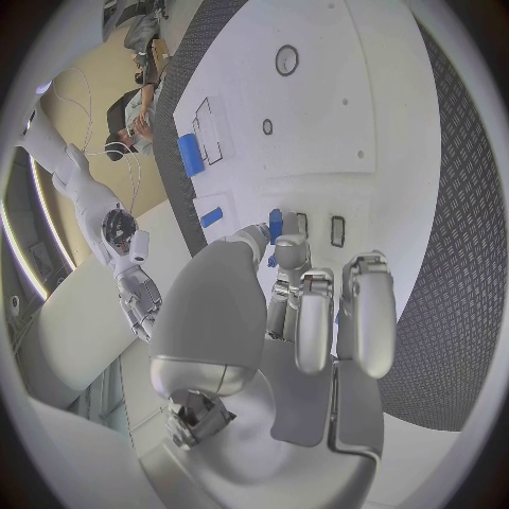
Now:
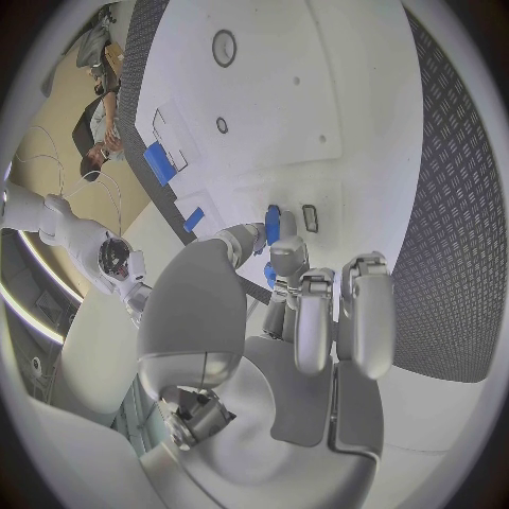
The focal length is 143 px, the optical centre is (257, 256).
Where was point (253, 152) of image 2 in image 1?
[293, 157]
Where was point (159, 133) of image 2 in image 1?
[200, 122]
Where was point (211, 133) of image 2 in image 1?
[254, 132]
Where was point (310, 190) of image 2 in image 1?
[341, 202]
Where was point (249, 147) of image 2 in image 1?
[290, 152]
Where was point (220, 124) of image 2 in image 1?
[265, 126]
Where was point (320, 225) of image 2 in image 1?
[346, 239]
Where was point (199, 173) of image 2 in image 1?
[229, 172]
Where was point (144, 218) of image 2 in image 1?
[155, 214]
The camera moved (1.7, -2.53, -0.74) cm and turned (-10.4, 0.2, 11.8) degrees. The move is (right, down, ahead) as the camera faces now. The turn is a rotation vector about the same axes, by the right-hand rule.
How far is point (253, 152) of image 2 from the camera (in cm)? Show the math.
In image 1: (293, 157)
Lens distortion: too large to triangulate
Estimated depth ≈ 10.1 cm
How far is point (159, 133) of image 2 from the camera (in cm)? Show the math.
In image 1: (200, 122)
Lens distortion: too large to triangulate
Estimated depth ≈ 13.2 cm
